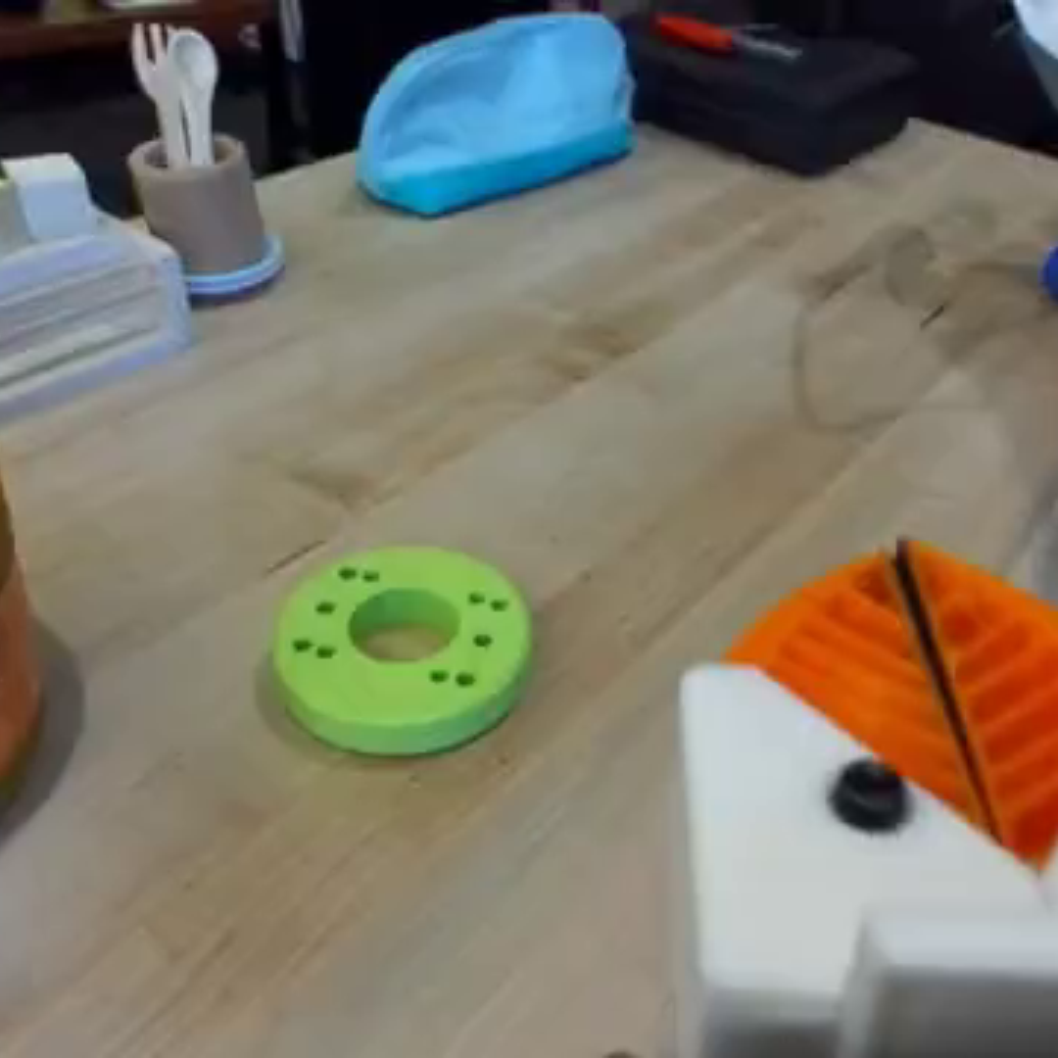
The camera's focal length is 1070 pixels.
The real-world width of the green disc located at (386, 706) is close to 8.5cm.
